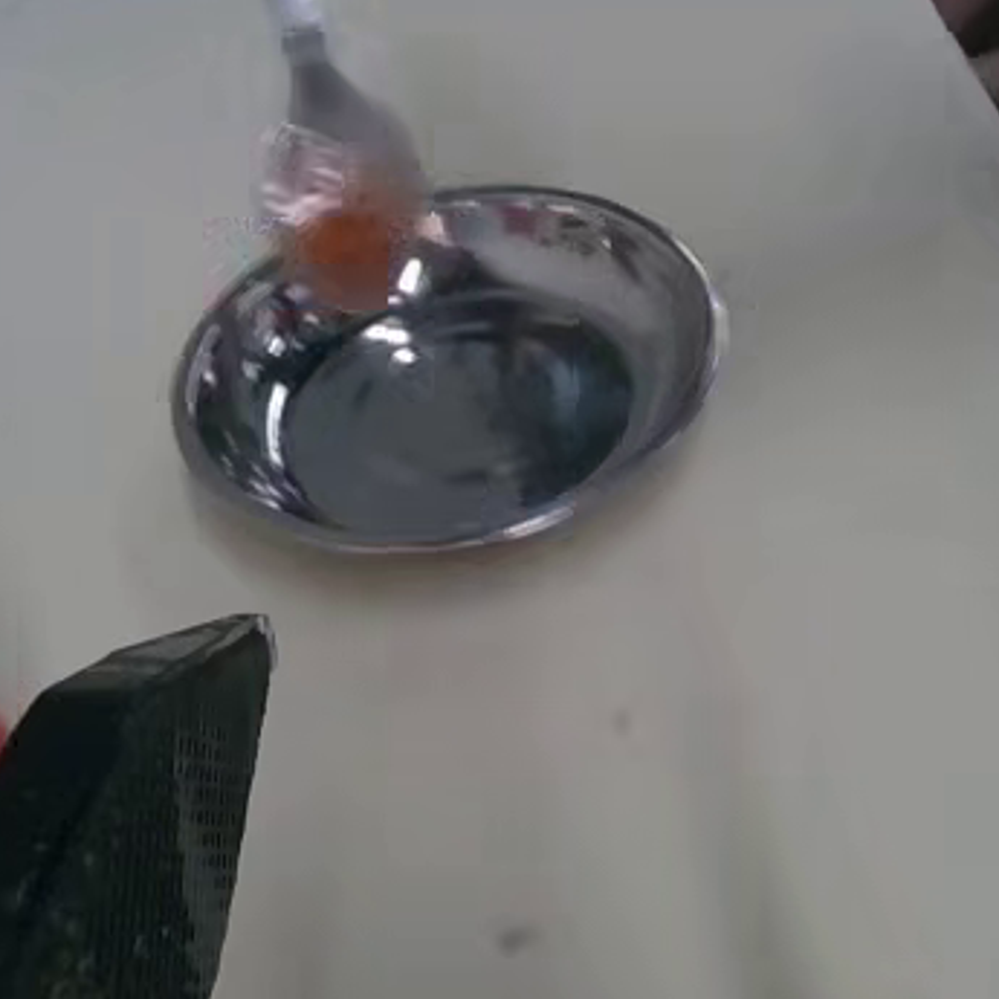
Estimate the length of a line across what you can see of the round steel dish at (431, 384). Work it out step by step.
Actual size ≈ 13.5 cm
Edges: (198, 477), (705, 277)
Apparent size = sqrt((705 - 198)^2 + (477 - 277)^2) = 545 px
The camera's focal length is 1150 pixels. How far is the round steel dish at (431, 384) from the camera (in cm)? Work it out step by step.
Distance = focal length * actual size / apparent size = 1150 * 13.5 / 545 = 28.5 cm
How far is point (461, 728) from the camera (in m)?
0.244
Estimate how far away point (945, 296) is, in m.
0.317
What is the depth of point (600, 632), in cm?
25.6
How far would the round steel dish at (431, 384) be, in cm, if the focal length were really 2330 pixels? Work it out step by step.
Distance = focal length * actual size / apparent size = 2330 * 13.5 / 545 = 57.7 cm
